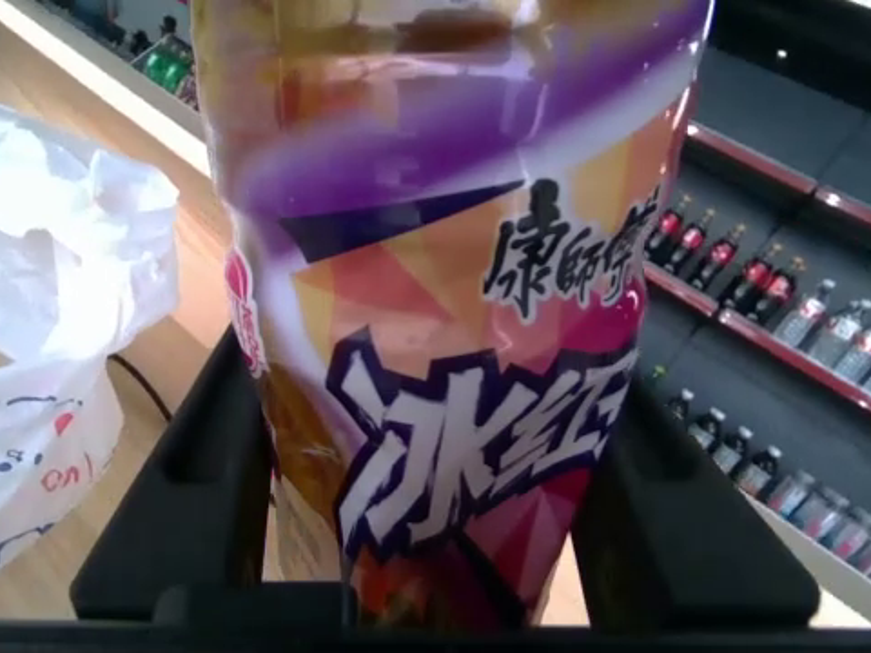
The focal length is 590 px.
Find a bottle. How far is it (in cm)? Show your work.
Location: (797, 323)
Opposite edges: (783, 341), (834, 284)
Size in pixels = √((834 - 783)² + (341 - 284)²) = 76 px
Real size ≈ 20.3 cm
Depth = focal length · real size / size in pixels = 590 · 20.3 / 76 = 157.6 cm
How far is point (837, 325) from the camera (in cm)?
157.5
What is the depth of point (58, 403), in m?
0.24
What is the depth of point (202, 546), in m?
0.07
